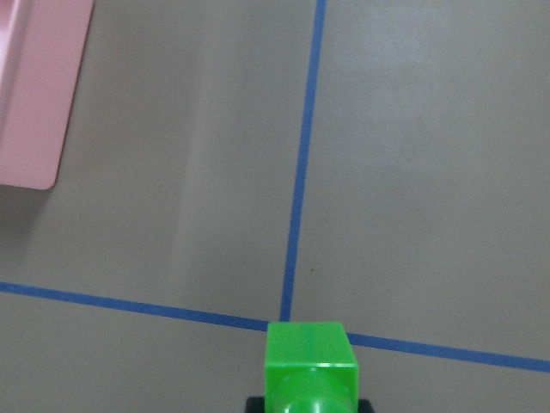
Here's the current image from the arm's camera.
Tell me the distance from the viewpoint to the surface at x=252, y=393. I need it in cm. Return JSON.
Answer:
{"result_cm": 36.8}
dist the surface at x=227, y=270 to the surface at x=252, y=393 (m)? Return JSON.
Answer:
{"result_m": 0.115}
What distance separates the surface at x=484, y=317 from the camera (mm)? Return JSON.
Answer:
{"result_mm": 351}
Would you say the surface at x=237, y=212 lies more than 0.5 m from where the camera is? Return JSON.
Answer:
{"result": false}
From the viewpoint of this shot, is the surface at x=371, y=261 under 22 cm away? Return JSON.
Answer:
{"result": false}
